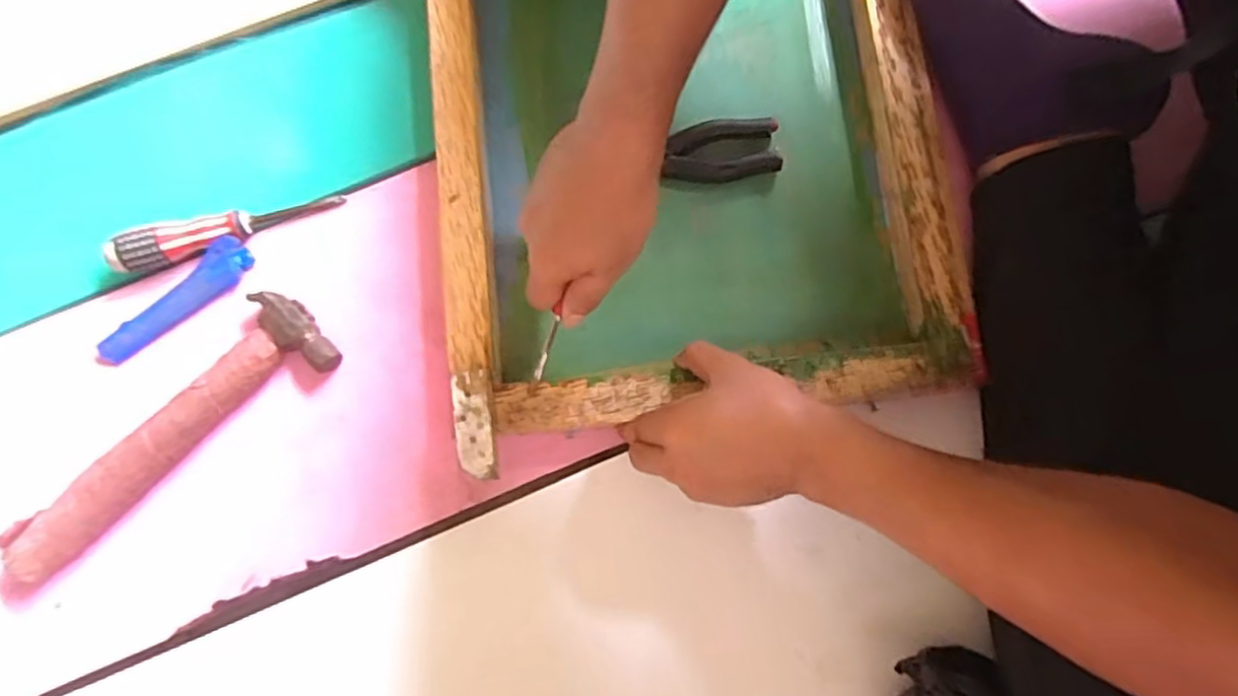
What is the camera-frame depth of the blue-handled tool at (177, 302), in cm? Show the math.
Opposite edges: (109, 365), (245, 246)
Actual size parallel to the image plane ~ 14.1 cm
Size in the image = sqrt((245 - 109)**2 + (365 - 246)**2) = 181 px
Focal length ~ 680 px
Depth = focal length * actual size / size in the image = 680 * 14.1 / 181 = 53.0 cm
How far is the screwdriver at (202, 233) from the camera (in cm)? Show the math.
Opposite edges: (104, 259), (346, 199)
Actual size parallel to the image plane ~ 19.5 cm
Size in the image = sqrt((346 - 104)**2 + (259 - 199)**2) = 249 px
Depth = focal length * actual size / size in the image = 680 * 19.5 / 249 = 53.3 cm
